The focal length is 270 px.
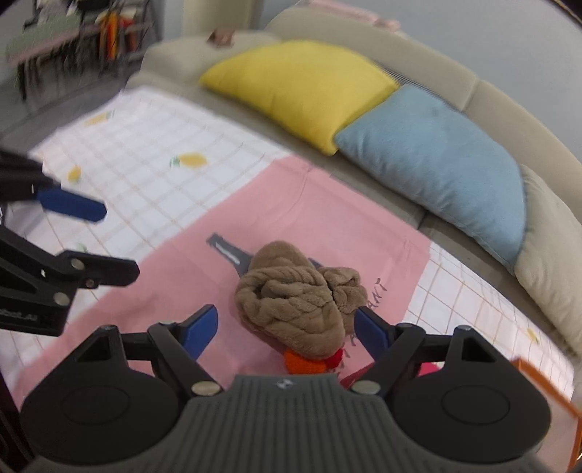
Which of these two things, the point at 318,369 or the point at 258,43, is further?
the point at 258,43

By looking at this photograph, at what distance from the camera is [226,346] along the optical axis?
266 millimetres

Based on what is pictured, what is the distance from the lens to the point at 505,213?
380 millimetres

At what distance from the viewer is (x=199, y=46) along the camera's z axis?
28.51 inches

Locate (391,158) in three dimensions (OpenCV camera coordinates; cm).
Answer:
(17.8, -14.8, 42.8)

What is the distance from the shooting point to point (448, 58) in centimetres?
75.5

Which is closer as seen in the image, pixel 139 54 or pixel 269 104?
pixel 269 104

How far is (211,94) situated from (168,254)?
19.72 inches

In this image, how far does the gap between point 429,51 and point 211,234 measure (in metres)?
1.09

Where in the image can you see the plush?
(295, 300)

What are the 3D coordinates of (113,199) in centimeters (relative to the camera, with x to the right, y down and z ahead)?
(-26.7, -7.1, 35.5)

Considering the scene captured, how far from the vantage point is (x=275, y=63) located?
0.53 meters

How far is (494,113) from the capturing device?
2.365ft

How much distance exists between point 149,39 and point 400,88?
2.36 metres

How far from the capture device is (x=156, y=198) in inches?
14.55

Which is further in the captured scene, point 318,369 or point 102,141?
point 102,141

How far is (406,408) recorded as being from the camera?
4.7cm

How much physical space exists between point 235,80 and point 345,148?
0.30 metres
